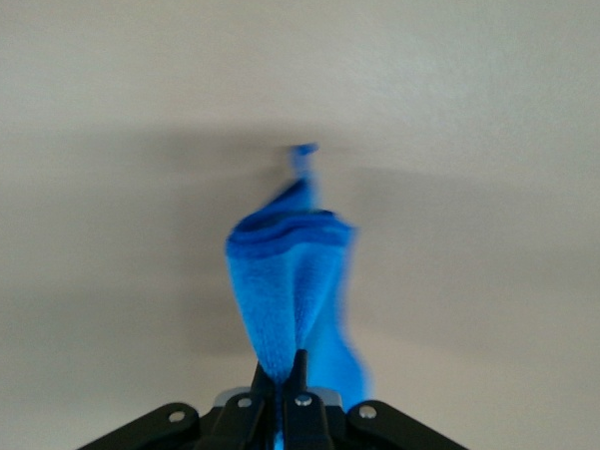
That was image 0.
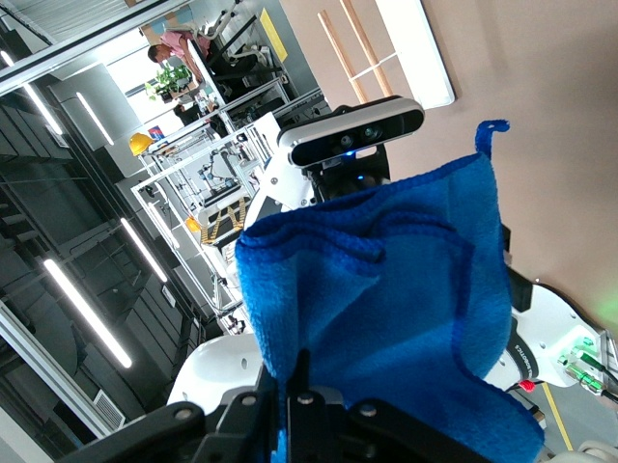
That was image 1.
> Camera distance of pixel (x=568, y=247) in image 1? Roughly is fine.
Roughly 24 inches.
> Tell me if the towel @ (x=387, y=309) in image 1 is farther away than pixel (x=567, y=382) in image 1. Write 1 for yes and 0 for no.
0
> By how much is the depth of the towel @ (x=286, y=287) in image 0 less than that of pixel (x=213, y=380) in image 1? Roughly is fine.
6 inches.
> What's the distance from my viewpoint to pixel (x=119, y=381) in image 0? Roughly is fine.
Roughly 15 inches.
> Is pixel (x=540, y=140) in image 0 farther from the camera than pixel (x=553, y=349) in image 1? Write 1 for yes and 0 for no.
0
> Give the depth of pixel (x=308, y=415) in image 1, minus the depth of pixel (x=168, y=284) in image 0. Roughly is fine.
-9 inches.
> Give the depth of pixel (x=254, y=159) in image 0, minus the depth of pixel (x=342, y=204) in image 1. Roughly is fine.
6 inches.
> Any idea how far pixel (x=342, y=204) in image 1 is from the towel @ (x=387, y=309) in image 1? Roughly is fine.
Roughly 2 inches.
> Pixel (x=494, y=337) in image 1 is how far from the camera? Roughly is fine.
Roughly 7 inches.
